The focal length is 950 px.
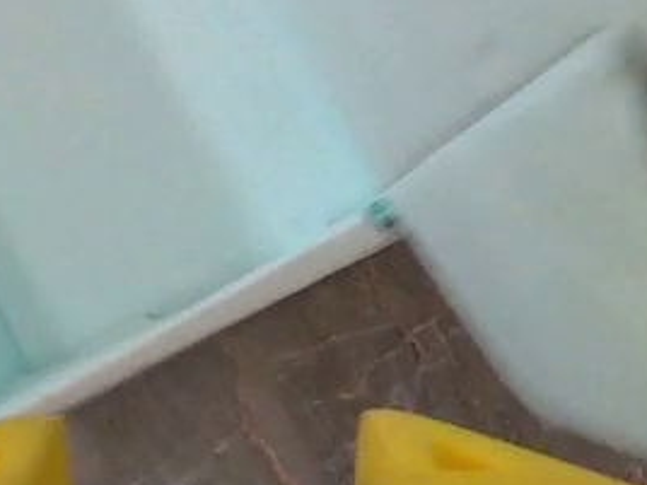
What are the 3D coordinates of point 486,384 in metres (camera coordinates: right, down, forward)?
(0.034, 0.030, 0.214)

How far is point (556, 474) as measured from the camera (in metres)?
0.083

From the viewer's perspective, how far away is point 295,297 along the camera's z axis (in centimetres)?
21.9

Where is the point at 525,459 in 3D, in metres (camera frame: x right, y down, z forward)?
(0.017, 0.018, 0.085)

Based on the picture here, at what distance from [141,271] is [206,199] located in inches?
0.91

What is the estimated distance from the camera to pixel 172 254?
22.3 cm

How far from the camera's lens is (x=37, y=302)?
227 millimetres

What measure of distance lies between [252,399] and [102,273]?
46mm

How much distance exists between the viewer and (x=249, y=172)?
0.221m

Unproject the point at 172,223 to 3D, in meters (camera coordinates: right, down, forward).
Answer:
(-0.036, -0.005, 0.223)

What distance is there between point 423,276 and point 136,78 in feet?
0.269

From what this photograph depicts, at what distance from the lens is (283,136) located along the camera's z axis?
0.721 ft

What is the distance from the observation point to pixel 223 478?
8.70 inches

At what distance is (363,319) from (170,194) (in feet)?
0.174

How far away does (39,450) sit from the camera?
84 millimetres

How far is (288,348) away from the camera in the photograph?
21.9 cm

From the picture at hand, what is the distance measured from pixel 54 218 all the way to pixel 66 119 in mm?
24
